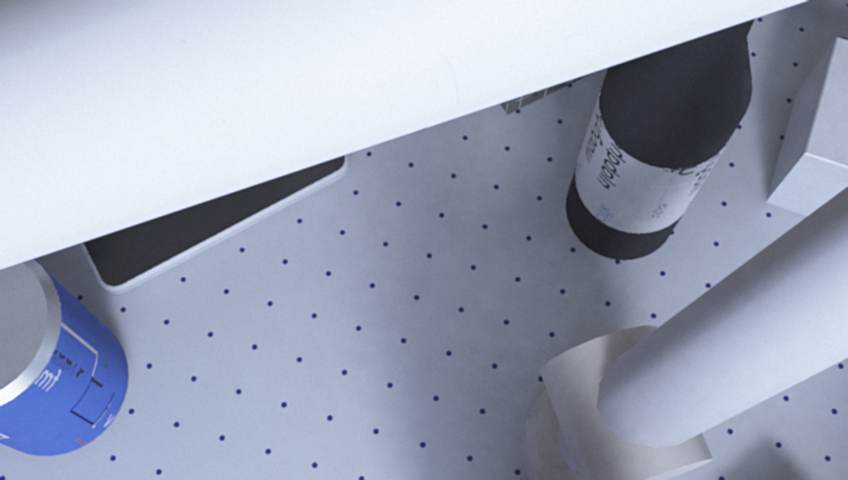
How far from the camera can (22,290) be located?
0.417m

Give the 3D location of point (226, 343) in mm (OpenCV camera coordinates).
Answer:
(-102, 54, 522)

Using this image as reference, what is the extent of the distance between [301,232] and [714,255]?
0.728ft

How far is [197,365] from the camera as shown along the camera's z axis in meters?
0.517

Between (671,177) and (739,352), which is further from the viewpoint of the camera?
(671,177)

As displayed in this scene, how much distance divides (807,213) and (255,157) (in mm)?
468

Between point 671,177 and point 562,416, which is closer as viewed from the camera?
point 562,416

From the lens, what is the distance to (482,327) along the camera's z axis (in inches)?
20.64

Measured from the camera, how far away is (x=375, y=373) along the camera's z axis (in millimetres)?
516

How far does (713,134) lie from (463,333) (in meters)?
0.177

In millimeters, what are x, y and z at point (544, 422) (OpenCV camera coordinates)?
(56, 85, 471)

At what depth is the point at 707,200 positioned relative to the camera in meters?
0.549

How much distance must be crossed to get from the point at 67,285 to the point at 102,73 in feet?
1.424

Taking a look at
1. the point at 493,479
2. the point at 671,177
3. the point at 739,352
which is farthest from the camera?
the point at 493,479

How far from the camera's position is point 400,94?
0.127m

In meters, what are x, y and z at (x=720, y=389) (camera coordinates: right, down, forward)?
(0.097, 0.049, 0.328)

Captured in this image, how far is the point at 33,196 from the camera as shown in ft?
0.450

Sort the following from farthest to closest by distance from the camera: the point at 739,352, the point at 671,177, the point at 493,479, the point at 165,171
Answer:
the point at 493,479 → the point at 671,177 → the point at 739,352 → the point at 165,171

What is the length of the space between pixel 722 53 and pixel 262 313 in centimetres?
27.2

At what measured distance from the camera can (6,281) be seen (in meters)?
0.418

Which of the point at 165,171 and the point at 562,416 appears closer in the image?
the point at 165,171

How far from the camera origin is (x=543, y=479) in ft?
1.523

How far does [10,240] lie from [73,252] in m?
0.415
